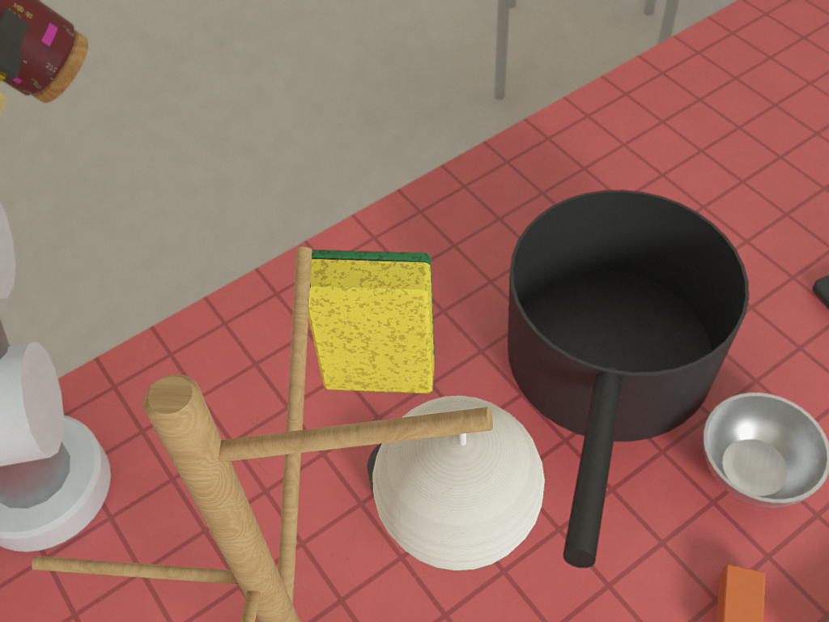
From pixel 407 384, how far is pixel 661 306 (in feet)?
1.388

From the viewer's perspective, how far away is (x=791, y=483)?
789 mm

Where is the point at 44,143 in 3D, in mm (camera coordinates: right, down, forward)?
(-936, -422, 2355)

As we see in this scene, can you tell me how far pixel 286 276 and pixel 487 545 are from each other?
69.0cm

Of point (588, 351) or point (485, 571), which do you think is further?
point (588, 351)

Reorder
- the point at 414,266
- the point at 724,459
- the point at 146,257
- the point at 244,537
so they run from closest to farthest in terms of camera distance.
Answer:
the point at 244,537, the point at 414,266, the point at 724,459, the point at 146,257

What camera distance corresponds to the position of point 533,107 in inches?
93.09

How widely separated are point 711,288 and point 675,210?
8.1cm

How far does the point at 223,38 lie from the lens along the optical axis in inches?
101.44

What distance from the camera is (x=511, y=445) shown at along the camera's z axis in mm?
292

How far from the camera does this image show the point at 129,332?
6.556 ft

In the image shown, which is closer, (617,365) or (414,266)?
(414,266)

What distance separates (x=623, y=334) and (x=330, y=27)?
1930 millimetres

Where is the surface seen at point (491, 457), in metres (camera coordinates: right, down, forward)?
(0.024, 0.045, 0.286)

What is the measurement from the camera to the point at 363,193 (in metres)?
2.210

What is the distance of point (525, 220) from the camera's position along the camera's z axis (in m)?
0.984

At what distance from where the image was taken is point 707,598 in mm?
742
